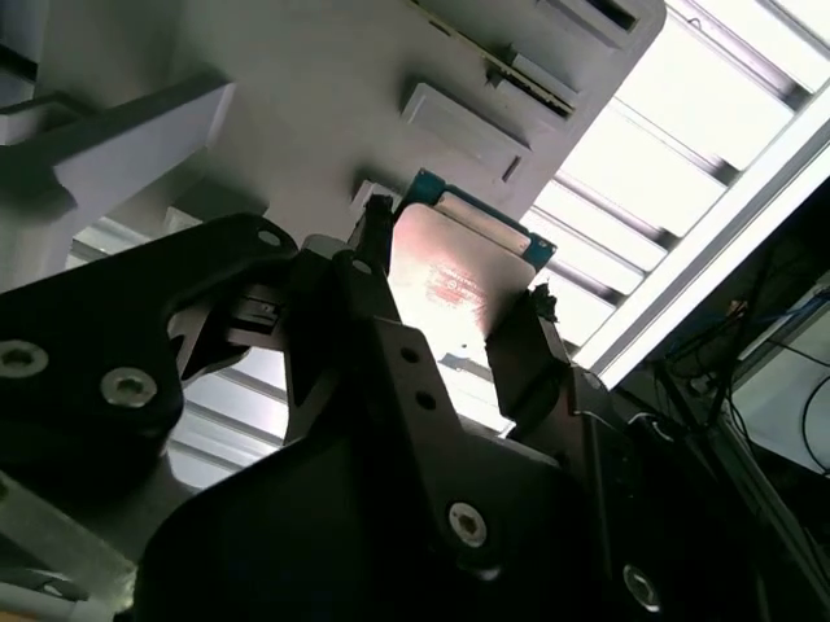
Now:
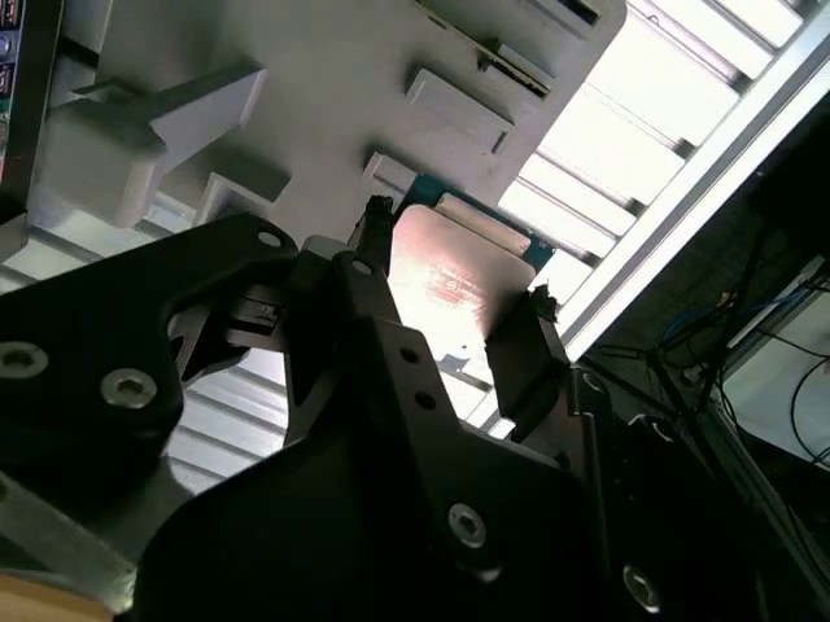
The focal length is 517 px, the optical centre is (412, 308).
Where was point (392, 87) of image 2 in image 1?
[384, 104]
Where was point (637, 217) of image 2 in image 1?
[668, 250]
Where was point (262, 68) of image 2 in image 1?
[230, 81]
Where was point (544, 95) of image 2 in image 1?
[566, 114]
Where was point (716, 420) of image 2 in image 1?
[725, 433]
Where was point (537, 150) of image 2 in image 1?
[555, 176]
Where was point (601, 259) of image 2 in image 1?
[625, 297]
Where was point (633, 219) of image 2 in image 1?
[664, 253]
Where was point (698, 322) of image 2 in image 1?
[706, 331]
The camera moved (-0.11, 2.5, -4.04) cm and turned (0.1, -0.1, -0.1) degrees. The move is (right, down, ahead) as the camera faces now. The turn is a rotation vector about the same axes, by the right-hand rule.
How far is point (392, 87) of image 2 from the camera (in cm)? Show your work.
Same point in image 1: (384, 104)
Lens distortion: small
With the camera's turn undone = (384, 104) rotated by (-0.1, 0.1, 0.1) degrees = (385, 105)
Disparity in y = 105 - 87 = 18 px
Pixels from centre = 105 - 308 = -203 px
Depth = (focal length * move down - pixels from centre * move ahead) / disparity = (517 * 2.5 - (-203) * (-4.04)) / 18 = (1292.5 - 820.12) / 18 = 472.38 / 18 = 26.2 cm
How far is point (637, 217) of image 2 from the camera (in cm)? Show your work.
Same point in image 1: (668, 250)
Lens distortion: small
With the camera's turn undone = (668, 250) rotated by (-0.1, 0.1, 0.1) degrees = (669, 251)
Disparity in y = 251 - 217 = 34 px
Pixels from centre = 251 - 308 = -57 px
Depth = (focal length * move down - pixels from centre * move ahead) / disparity = (517 * 2.5 - (-57) * (-4.04)) / 34 = (1292.5 - 230.28) / 34 = 1062.22 / 34 = 31.2 cm
